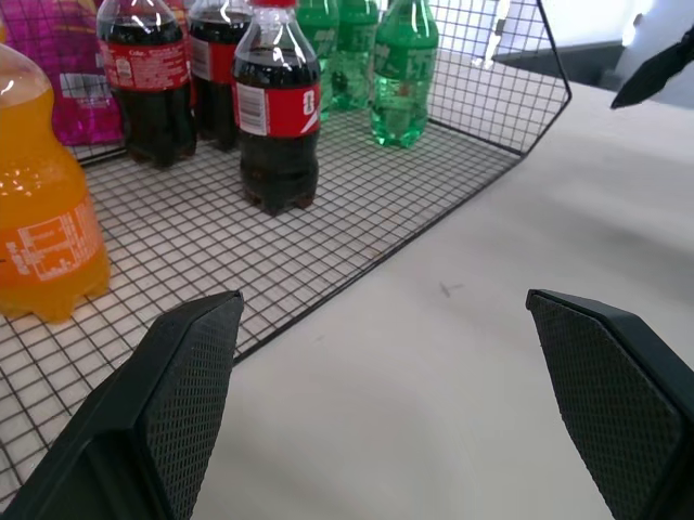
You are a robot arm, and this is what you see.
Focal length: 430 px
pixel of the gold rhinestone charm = not found
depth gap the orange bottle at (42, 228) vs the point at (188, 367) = 13 centimetres
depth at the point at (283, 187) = 31 centimetres
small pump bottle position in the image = not in the image
